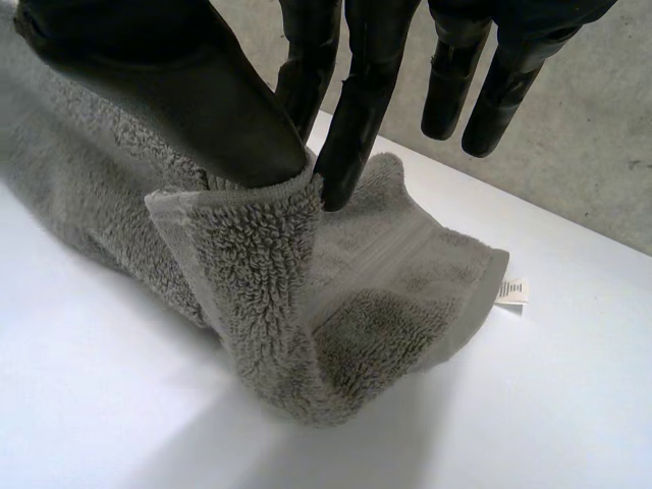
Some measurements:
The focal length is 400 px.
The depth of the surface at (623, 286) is 46.7 centimetres.
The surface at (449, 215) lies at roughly 51.7 centimetres from the camera.
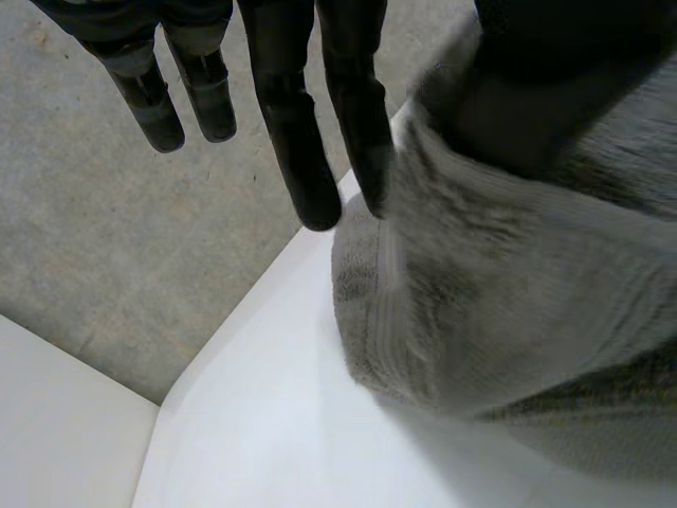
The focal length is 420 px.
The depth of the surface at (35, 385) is 47.8 centimetres.
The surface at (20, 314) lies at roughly 56.3 centimetres from the camera.
